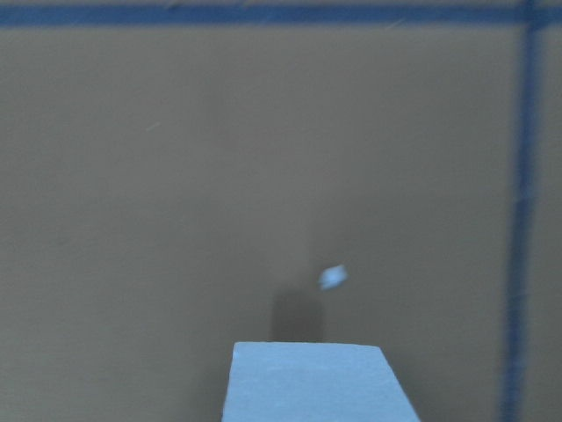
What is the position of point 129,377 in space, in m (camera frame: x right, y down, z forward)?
(-0.071, 0.077, 0.191)

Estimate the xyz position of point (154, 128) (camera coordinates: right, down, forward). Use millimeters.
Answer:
(-57, -38, 185)

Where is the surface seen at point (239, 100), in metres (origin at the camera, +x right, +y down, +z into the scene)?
(-0.019, -0.051, 0.186)

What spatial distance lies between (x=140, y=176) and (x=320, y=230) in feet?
0.282

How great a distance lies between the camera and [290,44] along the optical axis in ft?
0.608

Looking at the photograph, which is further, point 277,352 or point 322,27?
point 322,27

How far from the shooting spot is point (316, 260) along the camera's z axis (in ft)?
0.631

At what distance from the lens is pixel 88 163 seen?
18.4 cm

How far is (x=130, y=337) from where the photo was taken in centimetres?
19.0

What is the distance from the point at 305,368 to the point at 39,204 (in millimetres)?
138

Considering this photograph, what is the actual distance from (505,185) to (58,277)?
21.4 centimetres

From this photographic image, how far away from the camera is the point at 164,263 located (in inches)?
7.43

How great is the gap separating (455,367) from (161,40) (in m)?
0.206

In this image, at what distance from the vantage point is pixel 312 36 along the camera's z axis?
7.31 inches

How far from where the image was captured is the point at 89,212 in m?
0.186

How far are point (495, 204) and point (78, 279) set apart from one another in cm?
19.9

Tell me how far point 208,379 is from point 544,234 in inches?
6.95

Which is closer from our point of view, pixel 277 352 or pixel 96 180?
pixel 277 352

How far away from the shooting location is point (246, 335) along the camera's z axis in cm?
19.3

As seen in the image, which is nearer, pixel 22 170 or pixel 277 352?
pixel 277 352

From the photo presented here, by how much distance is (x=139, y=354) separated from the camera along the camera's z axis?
191mm
